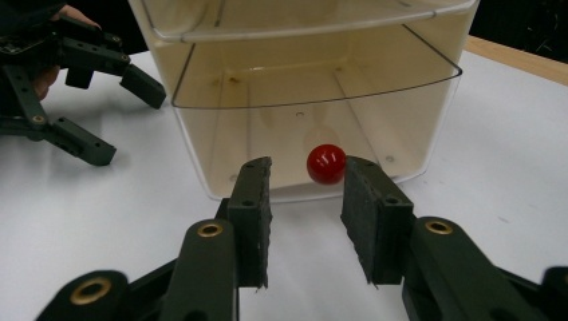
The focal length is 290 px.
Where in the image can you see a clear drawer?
(302, 109)

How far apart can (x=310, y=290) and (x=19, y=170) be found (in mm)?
235

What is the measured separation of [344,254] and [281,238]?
34mm

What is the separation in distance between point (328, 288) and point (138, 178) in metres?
0.149

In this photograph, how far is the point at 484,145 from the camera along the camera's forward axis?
0.668 feet

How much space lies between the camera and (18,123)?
7.24 inches

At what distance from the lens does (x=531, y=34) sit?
1.296 meters

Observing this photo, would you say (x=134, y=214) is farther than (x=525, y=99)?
No

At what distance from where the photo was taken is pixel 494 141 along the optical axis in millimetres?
206

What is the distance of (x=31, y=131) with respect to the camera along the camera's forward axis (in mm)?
188

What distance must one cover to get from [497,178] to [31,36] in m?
0.329

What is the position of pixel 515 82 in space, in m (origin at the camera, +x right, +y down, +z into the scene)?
(0.211, -0.071, 0.263)

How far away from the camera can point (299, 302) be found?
0.436 feet

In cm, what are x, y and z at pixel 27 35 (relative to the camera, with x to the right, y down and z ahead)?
(-18.1, -8.8, 20.5)

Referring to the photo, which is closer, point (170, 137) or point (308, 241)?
point (308, 241)

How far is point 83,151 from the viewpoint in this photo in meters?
0.203

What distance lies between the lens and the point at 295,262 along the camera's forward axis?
0.148 metres

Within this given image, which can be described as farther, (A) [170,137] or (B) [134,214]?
(A) [170,137]
